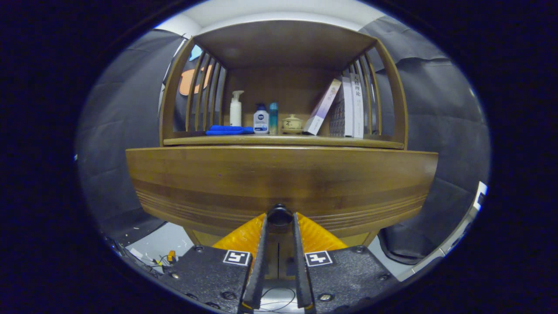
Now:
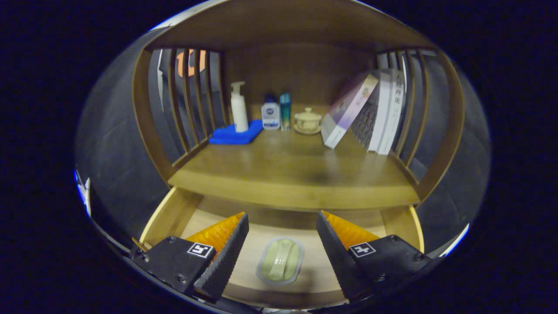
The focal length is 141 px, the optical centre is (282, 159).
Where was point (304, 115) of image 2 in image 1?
[289, 118]
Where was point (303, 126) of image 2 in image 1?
[288, 125]
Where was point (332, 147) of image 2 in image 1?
[314, 133]
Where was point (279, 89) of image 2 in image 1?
[269, 101]
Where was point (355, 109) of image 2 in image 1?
[328, 102]
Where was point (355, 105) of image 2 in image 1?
[327, 99]
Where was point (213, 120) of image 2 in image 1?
[212, 119]
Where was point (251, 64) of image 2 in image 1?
[249, 82]
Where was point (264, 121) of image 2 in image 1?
[255, 125]
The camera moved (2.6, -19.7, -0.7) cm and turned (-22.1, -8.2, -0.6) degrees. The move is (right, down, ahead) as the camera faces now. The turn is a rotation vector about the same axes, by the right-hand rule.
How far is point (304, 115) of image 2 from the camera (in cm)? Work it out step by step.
Match in image 1: (289, 118)
Lens distortion: too large to triangulate
Estimated depth ≈ 38.7 cm
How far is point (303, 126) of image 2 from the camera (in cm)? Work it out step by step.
Match in image 1: (288, 125)
Lens distortion: too large to triangulate
Estimated depth ≈ 39.5 cm
